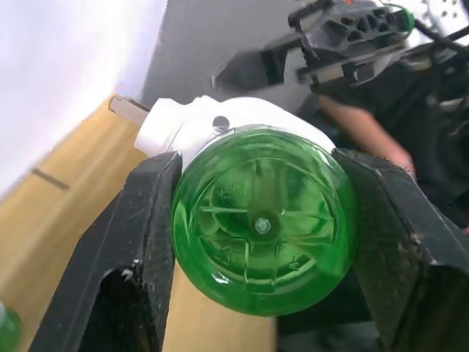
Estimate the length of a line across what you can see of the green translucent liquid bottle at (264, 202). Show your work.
Real size ≈ 4.2 cm
Endpoints: (261, 314), (266, 129)
Apparent size = √((266 − 261)² + (314 − 129)²) = 185 px
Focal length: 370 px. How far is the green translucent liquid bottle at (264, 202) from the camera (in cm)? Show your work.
Distance from the camera = focal length × real size / apparent size = 370 × 4.2 / 185 = 8.4 cm
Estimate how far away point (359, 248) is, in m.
0.081
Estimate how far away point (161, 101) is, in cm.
12.2
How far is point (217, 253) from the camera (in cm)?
8.4
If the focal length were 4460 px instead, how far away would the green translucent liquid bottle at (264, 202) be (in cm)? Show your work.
Distance from the camera = focal length × real size / apparent size = 4460 × 4.2 / 185 = 101.3 cm
